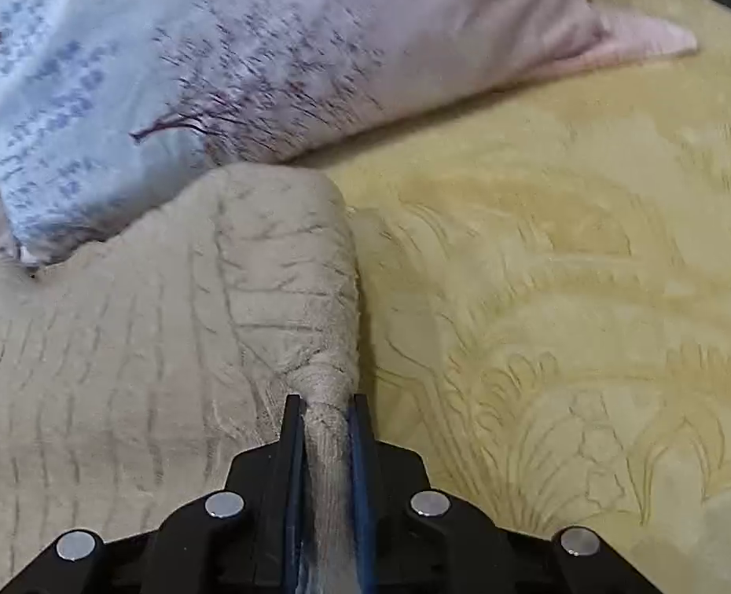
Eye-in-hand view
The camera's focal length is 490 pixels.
[INFO] Euclidean distance point (409,245) to point (424,276) (centimetres): 2
[INFO] Euclidean distance point (526,559) to point (310,112) (centimetres): 22
[INFO] Euclidean distance point (637,559) to point (266,114) (centimetres): 24
[INFO] point (310,112) distance from lens (centimetres): 23
[INFO] measured depth of point (637,559) (centimetres): 10
[INFO] point (424,276) depth from viewpoint (centimetres): 18
